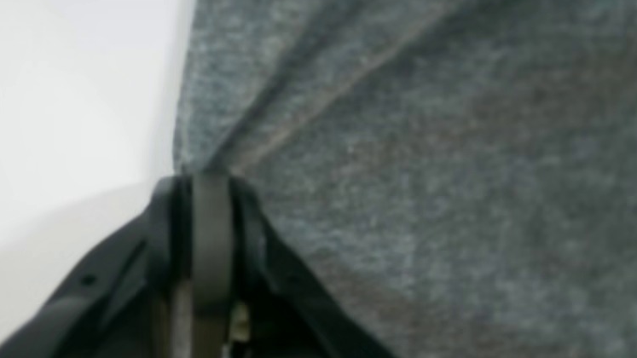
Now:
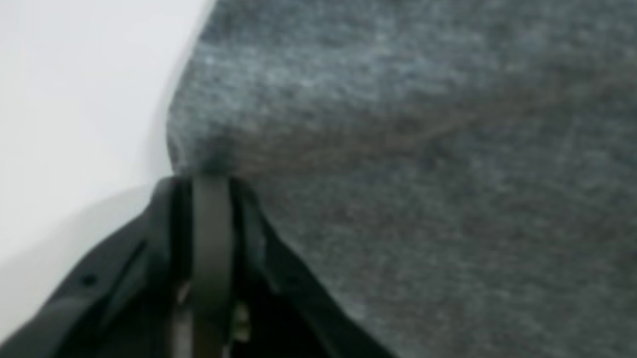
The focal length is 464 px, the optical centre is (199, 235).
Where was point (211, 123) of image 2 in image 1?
moved
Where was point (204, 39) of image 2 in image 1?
moved
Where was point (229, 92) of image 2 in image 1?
moved
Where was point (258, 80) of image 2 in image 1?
moved
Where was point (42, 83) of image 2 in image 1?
out of view
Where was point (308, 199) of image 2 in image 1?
moved
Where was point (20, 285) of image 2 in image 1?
out of view
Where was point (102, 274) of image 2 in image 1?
on the gripper
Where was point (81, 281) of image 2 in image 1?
on the gripper
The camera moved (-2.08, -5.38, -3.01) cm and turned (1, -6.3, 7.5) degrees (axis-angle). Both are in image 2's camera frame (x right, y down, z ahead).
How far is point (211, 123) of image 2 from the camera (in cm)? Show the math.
Match in image 1: it moved, so can't triangulate
Depth ≈ 10.4 cm
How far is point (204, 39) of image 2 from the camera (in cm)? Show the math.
Match in image 1: it moved, so can't triangulate
Depth ≈ 10.5 cm
